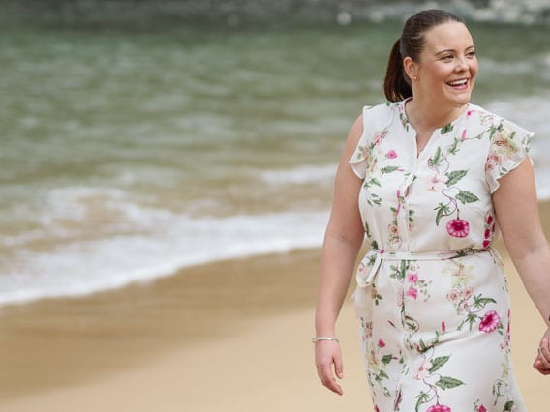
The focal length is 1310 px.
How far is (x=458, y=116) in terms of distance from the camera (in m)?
2.98

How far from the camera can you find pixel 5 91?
13700mm

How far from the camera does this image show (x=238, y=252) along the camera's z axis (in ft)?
25.0

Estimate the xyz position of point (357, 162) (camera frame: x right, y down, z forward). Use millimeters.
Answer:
(195, -101, 3066)

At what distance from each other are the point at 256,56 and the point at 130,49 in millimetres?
1727

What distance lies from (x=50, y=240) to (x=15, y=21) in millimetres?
11801

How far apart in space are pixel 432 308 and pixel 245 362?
108 inches

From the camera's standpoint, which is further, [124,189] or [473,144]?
[124,189]

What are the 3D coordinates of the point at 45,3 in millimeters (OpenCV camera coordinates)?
(-3705, -3268, 21636)

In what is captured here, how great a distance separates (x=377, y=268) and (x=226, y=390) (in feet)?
7.64

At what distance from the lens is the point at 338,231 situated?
310 centimetres

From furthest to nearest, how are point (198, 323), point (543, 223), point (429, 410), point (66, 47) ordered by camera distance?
point (66, 47)
point (543, 223)
point (198, 323)
point (429, 410)

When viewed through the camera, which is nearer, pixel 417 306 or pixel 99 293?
pixel 417 306

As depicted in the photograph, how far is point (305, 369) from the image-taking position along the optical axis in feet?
17.5

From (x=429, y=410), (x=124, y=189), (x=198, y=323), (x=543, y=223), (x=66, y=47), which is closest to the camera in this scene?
(x=429, y=410)

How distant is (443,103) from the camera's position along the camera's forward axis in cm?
294

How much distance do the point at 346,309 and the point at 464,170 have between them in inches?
147

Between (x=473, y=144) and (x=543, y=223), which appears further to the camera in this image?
(x=543, y=223)

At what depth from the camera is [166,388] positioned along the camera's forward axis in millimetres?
5276

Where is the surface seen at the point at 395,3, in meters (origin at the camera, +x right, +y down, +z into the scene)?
(2.12, -3.55, 23.09)

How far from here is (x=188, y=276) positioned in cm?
717

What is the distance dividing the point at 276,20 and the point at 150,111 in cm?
797

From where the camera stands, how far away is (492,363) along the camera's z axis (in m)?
2.86
